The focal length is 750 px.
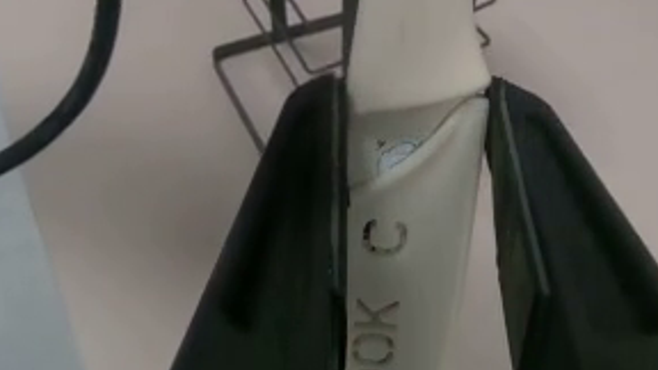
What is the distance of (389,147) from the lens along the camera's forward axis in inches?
4.20

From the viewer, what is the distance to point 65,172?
481 mm

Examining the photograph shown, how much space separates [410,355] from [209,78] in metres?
0.445

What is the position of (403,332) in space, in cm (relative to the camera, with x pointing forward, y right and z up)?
(12.3, 1.2, -2.4)

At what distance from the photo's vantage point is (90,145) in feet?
1.634

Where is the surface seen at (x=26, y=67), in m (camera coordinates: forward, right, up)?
(0.535, -0.217, 0.085)

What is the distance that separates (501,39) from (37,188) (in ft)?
1.214

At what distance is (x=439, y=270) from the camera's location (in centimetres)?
11.7

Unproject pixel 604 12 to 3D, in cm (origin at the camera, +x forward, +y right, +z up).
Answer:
(64.2, 24.4, 15.4)

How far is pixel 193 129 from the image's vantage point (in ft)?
1.687

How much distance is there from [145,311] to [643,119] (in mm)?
387

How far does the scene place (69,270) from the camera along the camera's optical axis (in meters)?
0.440

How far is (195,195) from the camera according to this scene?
0.480 metres

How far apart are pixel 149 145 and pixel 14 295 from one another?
0.952 meters

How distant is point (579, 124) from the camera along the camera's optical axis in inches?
21.64

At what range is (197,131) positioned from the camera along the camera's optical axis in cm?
51.3

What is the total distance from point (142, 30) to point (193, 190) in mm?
162
